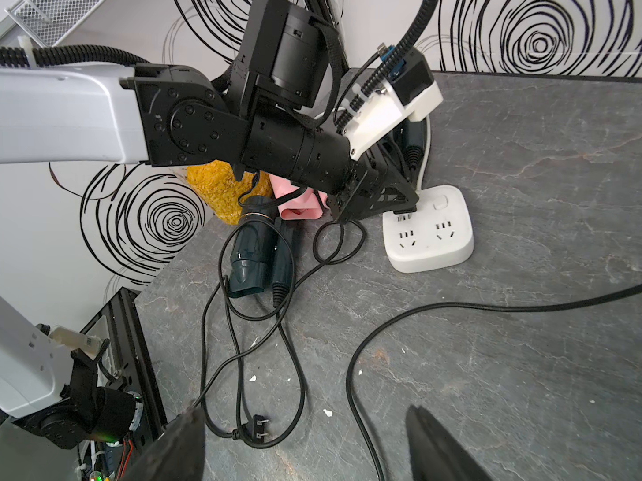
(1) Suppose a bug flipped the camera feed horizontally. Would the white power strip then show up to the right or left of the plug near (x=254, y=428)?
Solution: Left
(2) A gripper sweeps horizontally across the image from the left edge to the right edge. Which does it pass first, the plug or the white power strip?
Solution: The plug
